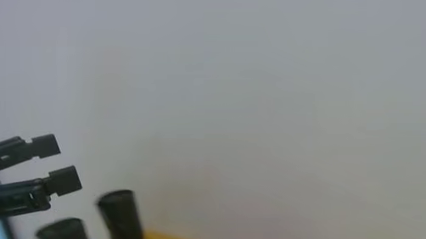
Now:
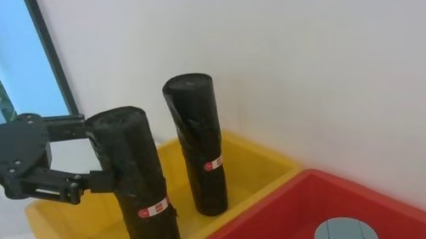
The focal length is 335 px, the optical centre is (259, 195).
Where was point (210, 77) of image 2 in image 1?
[133, 191]
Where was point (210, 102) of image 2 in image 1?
[133, 210]
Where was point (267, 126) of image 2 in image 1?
[181, 223]
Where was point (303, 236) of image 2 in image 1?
out of view
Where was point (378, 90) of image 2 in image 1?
[247, 190]
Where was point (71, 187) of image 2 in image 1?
moved
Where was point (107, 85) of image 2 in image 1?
hidden
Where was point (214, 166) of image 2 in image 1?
out of view
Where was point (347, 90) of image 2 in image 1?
[229, 191]
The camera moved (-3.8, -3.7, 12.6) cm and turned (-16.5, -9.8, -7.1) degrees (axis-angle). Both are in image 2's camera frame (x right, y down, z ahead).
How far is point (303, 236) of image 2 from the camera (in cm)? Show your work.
In image 1: out of view, so can't triangulate
Estimated depth ~ 37.7 cm
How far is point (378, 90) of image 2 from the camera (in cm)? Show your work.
In image 1: (247, 190)
Lens distortion: small
Without the rotation = (247, 190) rotated by (16.5, 9.8, 7.1) degrees = (313, 92)
Parallax in x = 313 - 378 = -65 px
Pixels from centre = 313 - 259 = 54 px
Depth = (focal length * move right - pixels from centre * move ahead) / parallax = (335 * (-3.8) - 54 * 12.6) / (-65) = (-1273 - 680.4) / (-65) = -1953.4 / (-65) = 30.1 cm
